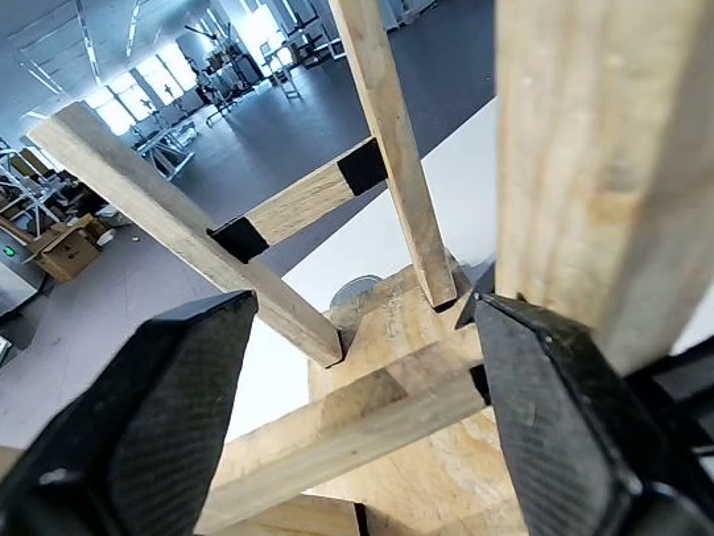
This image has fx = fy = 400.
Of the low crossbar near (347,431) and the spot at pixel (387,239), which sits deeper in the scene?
I think the spot at pixel (387,239).

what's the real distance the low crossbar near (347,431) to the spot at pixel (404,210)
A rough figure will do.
Roughly 13 cm in a straight line.

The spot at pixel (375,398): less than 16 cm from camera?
yes

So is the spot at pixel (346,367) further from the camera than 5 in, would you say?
yes

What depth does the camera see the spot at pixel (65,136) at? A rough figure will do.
Close to 18 cm.

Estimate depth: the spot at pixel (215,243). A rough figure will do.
It's roughly 23 cm from the lens.

